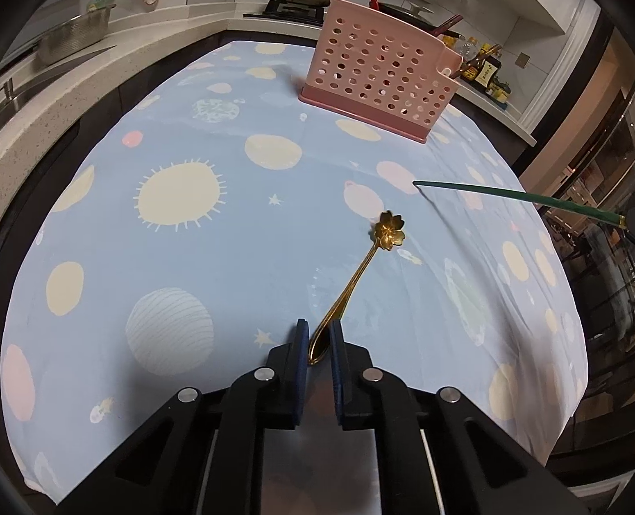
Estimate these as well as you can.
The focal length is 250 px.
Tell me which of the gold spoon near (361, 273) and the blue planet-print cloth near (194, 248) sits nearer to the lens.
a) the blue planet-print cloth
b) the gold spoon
a
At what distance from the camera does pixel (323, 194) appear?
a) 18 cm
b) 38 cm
a
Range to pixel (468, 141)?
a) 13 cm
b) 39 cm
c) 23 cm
b
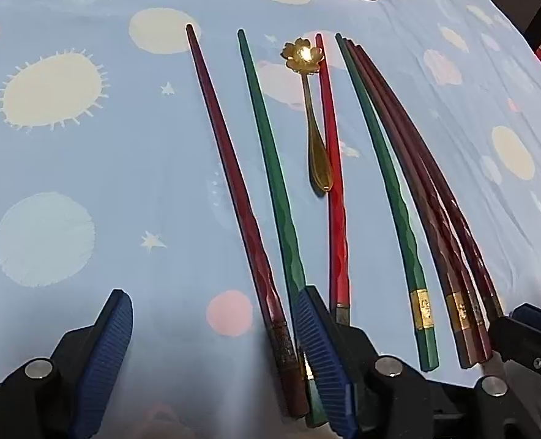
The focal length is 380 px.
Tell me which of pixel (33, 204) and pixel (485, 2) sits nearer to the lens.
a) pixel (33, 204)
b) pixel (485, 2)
a
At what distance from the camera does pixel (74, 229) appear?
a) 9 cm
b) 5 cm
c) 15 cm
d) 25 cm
c
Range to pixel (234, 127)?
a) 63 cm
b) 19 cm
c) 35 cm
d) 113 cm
b
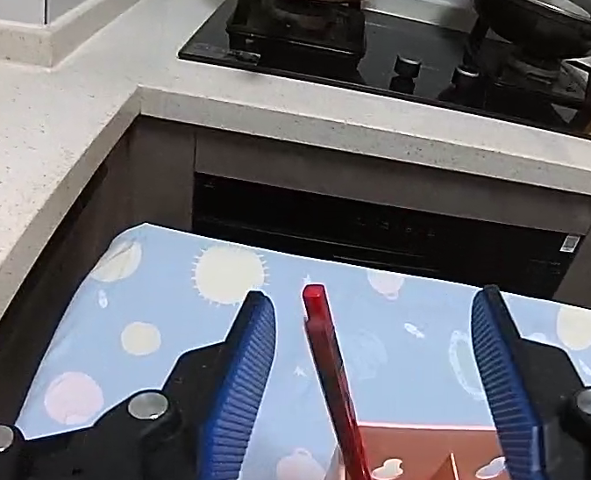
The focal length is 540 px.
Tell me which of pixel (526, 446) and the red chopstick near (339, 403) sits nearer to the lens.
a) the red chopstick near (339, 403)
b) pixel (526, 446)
b
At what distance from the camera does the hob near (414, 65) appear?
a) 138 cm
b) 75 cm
b
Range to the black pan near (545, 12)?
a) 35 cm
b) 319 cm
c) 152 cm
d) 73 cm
d
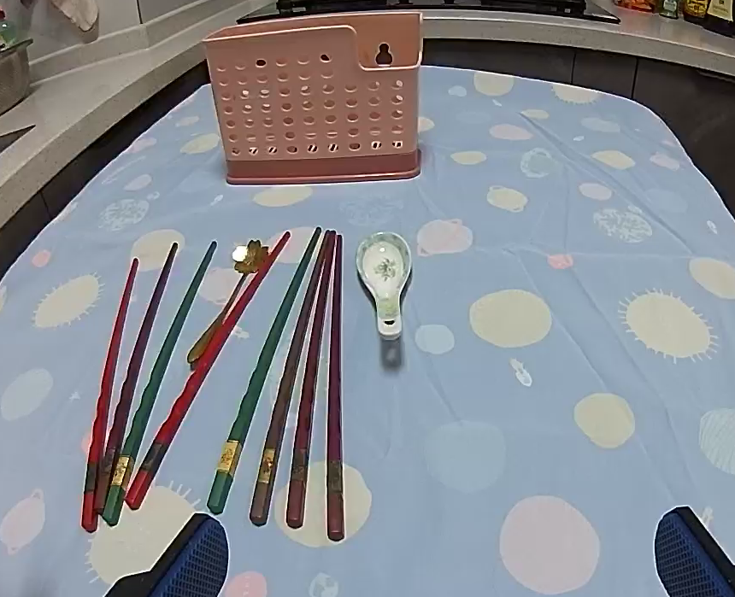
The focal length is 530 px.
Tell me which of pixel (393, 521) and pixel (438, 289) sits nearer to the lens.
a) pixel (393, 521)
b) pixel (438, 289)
a
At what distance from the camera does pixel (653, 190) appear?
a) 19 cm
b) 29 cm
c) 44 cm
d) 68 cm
c
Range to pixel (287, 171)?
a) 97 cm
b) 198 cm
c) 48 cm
c
